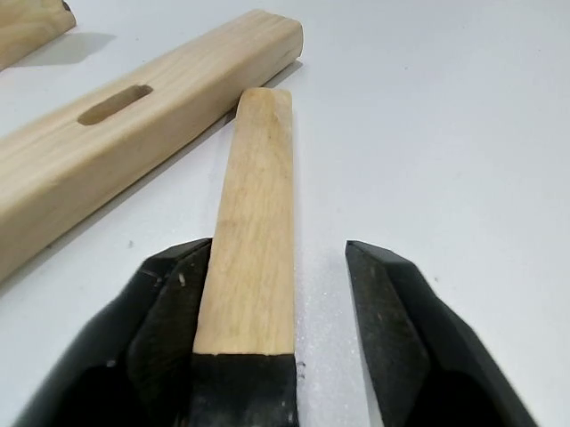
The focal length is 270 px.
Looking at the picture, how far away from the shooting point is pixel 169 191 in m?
0.122

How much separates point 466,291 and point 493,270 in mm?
17

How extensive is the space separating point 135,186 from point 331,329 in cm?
10.4

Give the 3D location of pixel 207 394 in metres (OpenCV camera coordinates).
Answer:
(-0.018, 0.039, 0.063)

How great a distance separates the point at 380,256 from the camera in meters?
0.078

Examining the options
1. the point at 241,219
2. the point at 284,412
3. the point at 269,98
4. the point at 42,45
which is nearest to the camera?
the point at 284,412

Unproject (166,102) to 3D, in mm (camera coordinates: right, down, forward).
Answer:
(-51, -56, 119)

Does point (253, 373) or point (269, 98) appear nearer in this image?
point (253, 373)

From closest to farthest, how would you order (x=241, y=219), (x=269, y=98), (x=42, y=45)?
(x=241, y=219)
(x=269, y=98)
(x=42, y=45)

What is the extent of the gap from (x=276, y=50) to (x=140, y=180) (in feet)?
0.358

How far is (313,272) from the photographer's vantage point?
0.103 meters

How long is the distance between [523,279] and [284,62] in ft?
0.553

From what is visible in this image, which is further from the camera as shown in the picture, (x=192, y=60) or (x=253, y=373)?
(x=192, y=60)

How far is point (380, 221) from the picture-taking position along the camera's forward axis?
0.382ft

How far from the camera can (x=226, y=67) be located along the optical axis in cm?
13.8

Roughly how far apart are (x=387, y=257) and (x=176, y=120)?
0.108 metres

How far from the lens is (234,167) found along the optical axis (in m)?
0.107

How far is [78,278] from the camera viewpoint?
3.82 inches

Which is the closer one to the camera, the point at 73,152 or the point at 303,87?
the point at 73,152

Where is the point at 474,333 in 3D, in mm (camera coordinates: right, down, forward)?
(43, 23, 61)

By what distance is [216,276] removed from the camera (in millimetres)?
81

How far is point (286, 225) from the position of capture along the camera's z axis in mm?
93

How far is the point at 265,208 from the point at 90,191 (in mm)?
69
